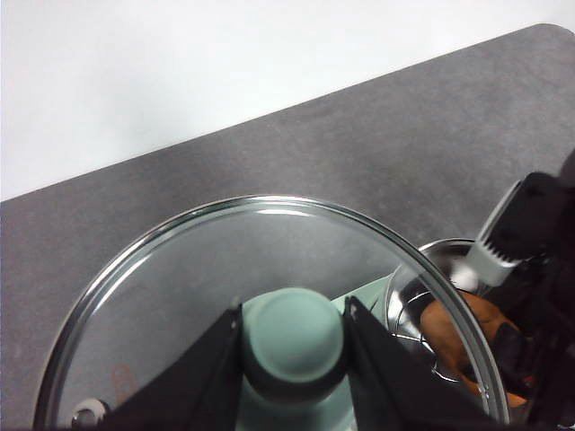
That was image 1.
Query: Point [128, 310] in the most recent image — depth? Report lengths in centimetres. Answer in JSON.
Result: {"estimate_cm": 15.2}
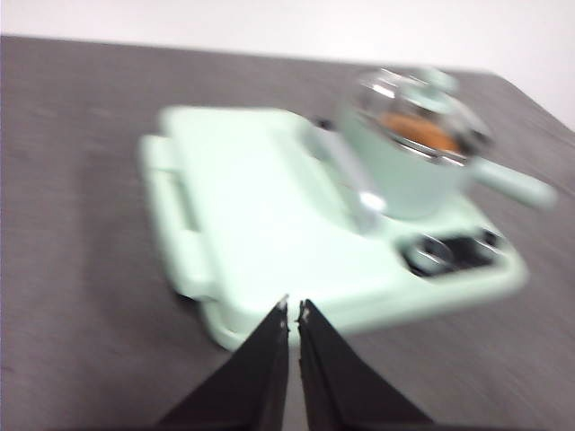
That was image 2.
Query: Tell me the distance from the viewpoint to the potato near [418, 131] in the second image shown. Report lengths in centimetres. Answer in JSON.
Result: {"estimate_cm": 42.9}
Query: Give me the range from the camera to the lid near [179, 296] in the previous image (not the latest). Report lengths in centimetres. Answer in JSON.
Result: {"estimate_cm": 16.0}
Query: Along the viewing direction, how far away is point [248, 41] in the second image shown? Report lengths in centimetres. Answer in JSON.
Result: {"estimate_cm": 75.3}
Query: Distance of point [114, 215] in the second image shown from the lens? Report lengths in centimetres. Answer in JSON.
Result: {"estimate_cm": 42.2}
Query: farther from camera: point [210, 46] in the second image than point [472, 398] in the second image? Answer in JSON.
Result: {"estimate": true}
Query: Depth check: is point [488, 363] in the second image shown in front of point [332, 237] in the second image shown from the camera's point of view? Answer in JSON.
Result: {"estimate": false}
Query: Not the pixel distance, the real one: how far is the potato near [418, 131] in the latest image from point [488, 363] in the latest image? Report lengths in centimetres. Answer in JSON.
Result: {"estimate_cm": 24.8}
